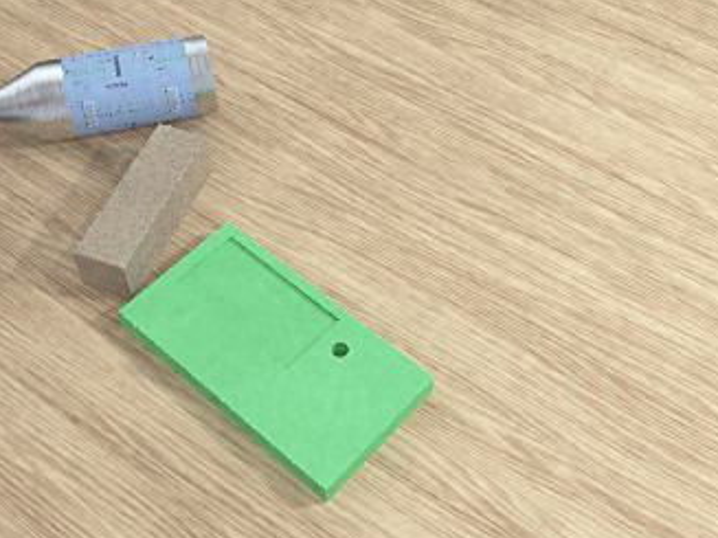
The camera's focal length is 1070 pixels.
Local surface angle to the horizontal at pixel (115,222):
0°
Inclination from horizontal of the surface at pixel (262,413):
1°
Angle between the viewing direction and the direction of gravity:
35°
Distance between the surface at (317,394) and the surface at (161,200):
16.3 cm
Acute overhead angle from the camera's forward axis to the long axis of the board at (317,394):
47°
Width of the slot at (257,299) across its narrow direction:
4.6 cm
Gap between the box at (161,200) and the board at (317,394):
0.9 cm
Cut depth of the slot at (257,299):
0.3 cm
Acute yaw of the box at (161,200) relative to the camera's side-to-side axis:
69°
